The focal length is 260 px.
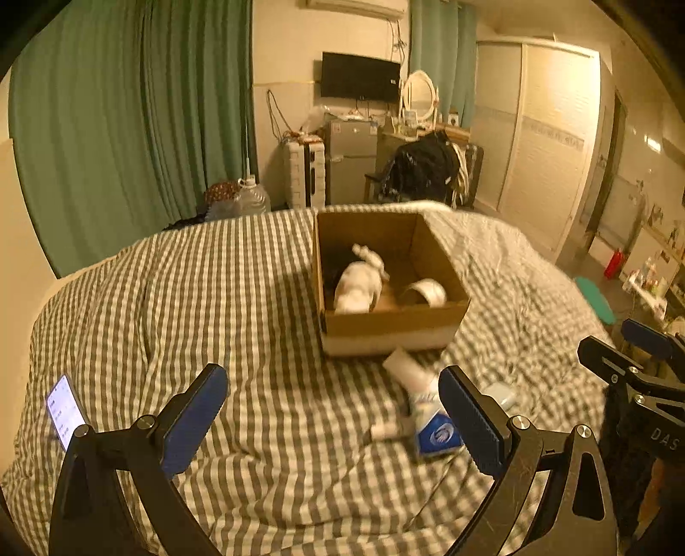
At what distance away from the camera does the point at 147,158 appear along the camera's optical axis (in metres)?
1.520

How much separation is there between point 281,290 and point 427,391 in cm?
28.8

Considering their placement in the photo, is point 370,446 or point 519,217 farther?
point 519,217

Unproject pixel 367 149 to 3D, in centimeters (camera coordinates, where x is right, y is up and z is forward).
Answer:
(28.0, 114.2, 187.4)

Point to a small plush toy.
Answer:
[370, 258]

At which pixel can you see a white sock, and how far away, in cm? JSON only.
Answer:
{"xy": [358, 291], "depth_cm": 35.7}

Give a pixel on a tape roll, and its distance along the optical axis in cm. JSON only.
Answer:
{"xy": [426, 292], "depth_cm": 32.7}

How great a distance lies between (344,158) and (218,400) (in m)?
2.062

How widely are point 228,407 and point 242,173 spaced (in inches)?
88.63

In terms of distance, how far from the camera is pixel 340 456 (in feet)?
0.832

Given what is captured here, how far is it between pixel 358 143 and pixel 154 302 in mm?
1919

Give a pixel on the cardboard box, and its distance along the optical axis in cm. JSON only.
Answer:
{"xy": [388, 327], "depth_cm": 30.0}

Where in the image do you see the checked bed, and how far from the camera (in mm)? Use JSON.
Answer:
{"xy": [214, 299], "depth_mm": 423}

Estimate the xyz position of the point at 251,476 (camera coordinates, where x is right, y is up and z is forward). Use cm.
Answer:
(-8.2, -18.6, 21.1)

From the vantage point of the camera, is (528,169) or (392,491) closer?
(392,491)

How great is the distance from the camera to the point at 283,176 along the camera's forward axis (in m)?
2.144

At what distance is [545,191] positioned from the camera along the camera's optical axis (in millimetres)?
1630

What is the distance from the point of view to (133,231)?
1267 millimetres

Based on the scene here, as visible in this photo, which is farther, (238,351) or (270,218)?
(270,218)

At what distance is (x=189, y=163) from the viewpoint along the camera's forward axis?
183.4cm

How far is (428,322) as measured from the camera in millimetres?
298

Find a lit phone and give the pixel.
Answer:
(64, 412)

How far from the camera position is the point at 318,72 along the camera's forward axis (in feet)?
5.289
